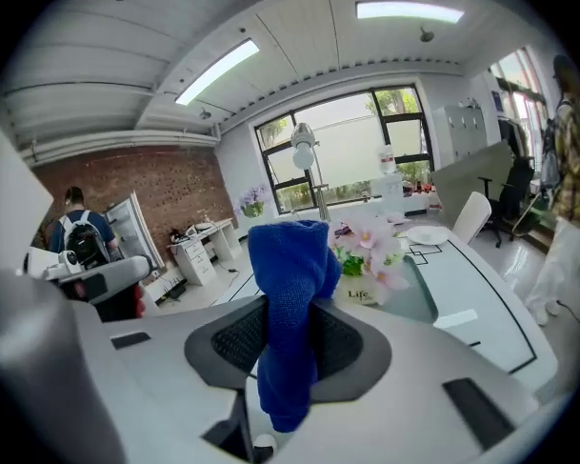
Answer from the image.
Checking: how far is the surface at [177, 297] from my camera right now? roughly 1.81 m
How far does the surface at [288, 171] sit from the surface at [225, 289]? roughly 2.65 m
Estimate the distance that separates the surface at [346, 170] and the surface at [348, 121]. roughly 0.99 m
